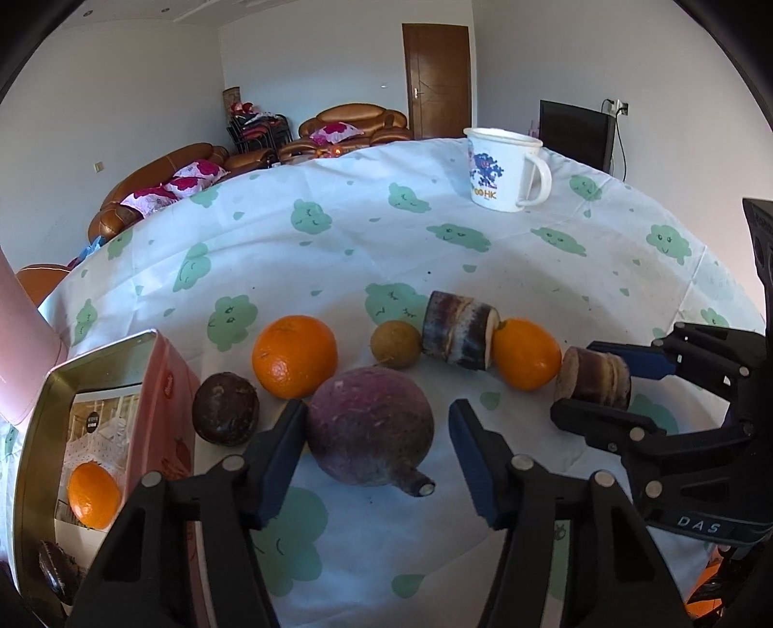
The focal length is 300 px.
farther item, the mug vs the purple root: mug
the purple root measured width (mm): 47
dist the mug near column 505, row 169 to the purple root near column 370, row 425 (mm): 315
